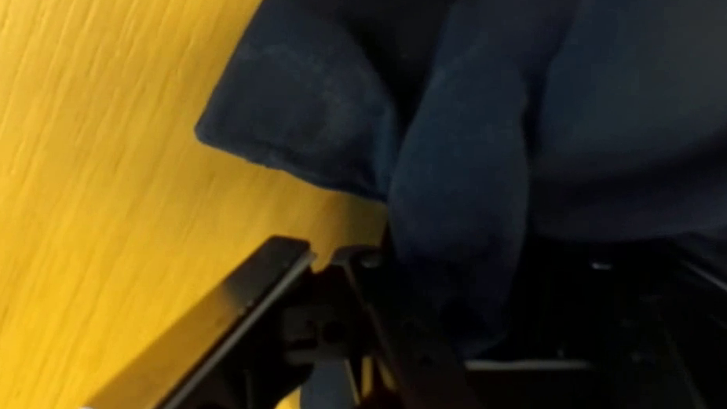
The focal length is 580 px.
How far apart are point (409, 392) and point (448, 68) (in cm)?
8.0

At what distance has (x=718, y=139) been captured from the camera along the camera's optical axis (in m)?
0.130

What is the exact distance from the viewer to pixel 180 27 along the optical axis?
0.140 m

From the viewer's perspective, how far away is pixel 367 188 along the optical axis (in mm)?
156

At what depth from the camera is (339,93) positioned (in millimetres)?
143

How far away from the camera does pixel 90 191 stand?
0.154 m

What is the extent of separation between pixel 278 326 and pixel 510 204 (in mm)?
57

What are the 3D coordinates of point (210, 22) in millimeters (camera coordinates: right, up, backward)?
(-38, 46, -141)

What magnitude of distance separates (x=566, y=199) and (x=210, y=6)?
0.322 ft

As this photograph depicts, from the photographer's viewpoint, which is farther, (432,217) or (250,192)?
(250,192)

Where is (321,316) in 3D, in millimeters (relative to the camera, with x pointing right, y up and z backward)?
(-9, -23, -119)

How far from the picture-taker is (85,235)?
15.9 cm

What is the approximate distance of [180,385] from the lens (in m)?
0.088

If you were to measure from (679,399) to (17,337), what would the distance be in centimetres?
17.0

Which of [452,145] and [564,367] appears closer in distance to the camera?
[564,367]

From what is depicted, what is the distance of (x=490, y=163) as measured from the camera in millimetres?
129

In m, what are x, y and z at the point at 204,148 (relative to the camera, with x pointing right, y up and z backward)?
(-0.043, 0.015, -0.155)

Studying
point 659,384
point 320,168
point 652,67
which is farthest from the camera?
point 320,168

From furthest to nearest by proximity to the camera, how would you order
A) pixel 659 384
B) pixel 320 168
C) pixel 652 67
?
1. pixel 320 168
2. pixel 652 67
3. pixel 659 384

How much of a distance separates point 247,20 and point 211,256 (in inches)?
2.71

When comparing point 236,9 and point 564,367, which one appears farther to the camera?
point 236,9

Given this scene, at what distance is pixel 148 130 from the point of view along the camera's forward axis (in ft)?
0.492
